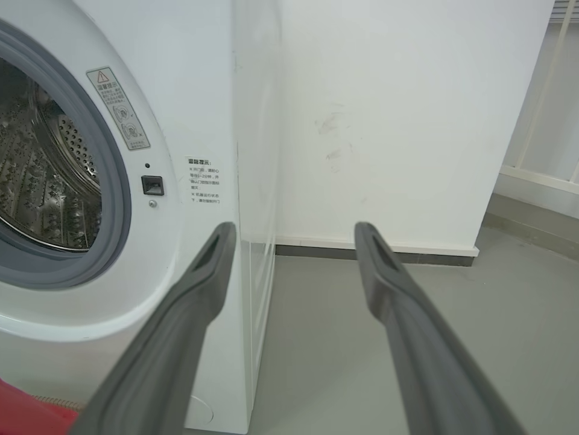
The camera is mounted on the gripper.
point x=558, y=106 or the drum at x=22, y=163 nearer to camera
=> drum at x=22, y=163
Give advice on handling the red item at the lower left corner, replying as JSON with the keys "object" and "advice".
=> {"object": "red item at the lower left", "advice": "Approach it slowly and grip it gently, taking care not to bump the machine beside it."}
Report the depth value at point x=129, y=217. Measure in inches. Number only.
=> 14.0
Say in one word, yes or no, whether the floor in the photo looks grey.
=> Yes
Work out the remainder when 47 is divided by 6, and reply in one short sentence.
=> The remainder is 5.
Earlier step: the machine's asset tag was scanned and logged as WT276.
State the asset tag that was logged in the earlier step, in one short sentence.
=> The logged asset tag was WT276.
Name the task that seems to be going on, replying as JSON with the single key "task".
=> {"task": "doing laundry at a front-loading washing machine"}
